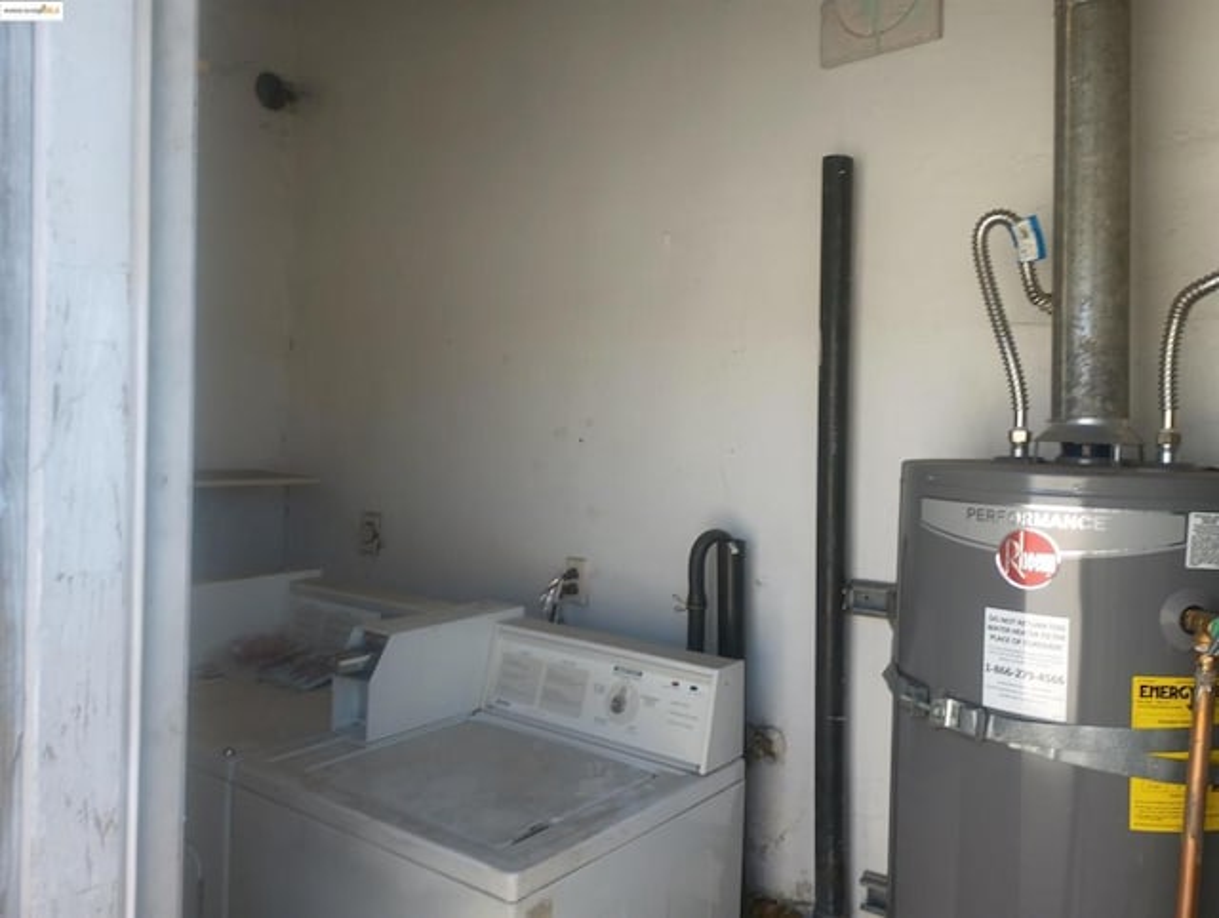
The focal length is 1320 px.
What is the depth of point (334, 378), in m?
3.16
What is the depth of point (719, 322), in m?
2.36
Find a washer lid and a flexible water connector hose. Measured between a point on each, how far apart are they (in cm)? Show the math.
Washer lid: pixel (479, 798), depth: about 196.6 cm
Flexible water connector hose: pixel (1002, 320), depth: about 187.2 cm
Gap in the image plane: about 102.6 cm
Depth gap = 196.6 - 187.2 = 9.4 cm
Total distance = sqrt(gap in the image plane^2 + depth gap^2) = sqrt(102.6^2 + 9.4^2) = 103.0 cm
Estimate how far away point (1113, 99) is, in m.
1.77
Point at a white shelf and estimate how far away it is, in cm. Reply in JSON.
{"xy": [250, 478], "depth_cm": 297.1}
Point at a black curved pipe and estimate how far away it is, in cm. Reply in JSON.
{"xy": [726, 595], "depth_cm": 228.4}
